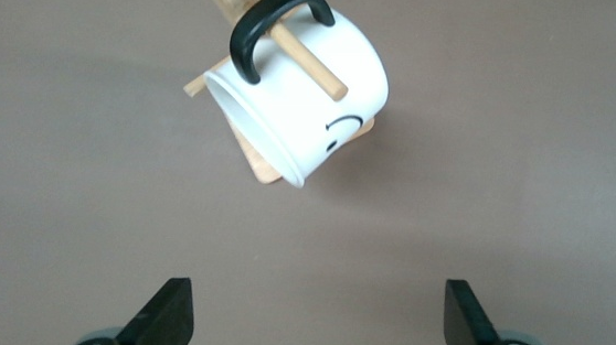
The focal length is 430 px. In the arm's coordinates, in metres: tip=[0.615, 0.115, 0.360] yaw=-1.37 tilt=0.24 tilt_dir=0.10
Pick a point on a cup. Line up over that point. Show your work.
Cup: pixel (287, 117)
Spot straight below the gripper: (332, 235)
Gap right in the picture: about -0.020 m
Gap up in the picture: about 0.088 m
Picture right, in the arm's axes = (cos(yaw), sin(yaw)) = (cos(-1.37), sin(-1.37)) = (0.199, -0.980)
Picture up, in the arm's axes = (-sin(yaw), cos(yaw)) = (0.980, 0.199)
Move = gap right * picture right + gap up * picture up = -0.020 * (0.199, -0.980) + 0.088 * (0.980, 0.199) = (0.082, 0.037) m
New position = tip + move = (0.615, 0.115) + (0.082, 0.037) = (0.697, 0.152) m
Distance to move = sqrt(0.082^2 + 0.037^2) = 0.090 m
Lined up already (within 0.02 m)? 0.090 >= 0.02, so no
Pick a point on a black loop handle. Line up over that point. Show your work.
Black loop handle: pixel (259, 18)
Spot straight below the gripper: (332, 235)
Gap right in the picture: about -0.029 m
Gap up in the picture: about 0.132 m
Picture right, in the arm's axes = (cos(yaw), sin(yaw)) = (cos(-1.37), sin(-1.37)) = (0.199, -0.980)
Picture up, in the arm's axes = (-sin(yaw), cos(yaw)) = (0.980, 0.199)
Move = gap right * picture right + gap up * picture up = -0.029 * (0.199, -0.980) + 0.132 * (0.980, 0.199) = (0.124, 0.055) m
New position = tip + move = (0.615, 0.115) + (0.124, 0.055) = (0.739, 0.170) m
Distance to move = sqrt(0.124^2 + 0.055^2) = 0.136 m
Lined up already (within 0.02 m)? 0.136 >= 0.02, so no
